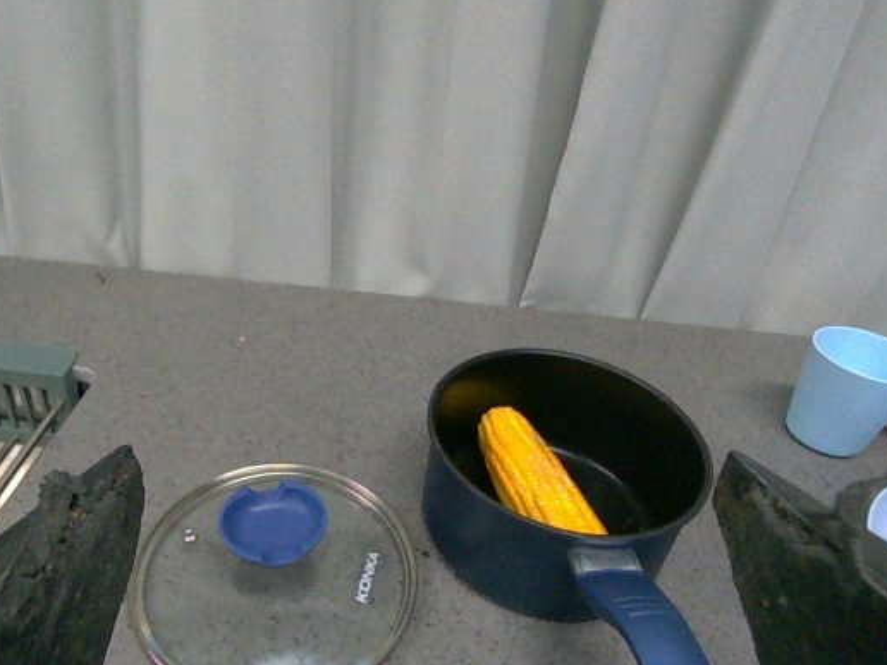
The alignment correction needed for the corn at (530,480) in the end effector's frame is 92 millimetres to the right and 208 millimetres down.
The forward offset of the corn at (530,480) from the gripper's fingertips along the gripper's pointing direction is 236 millimetres.
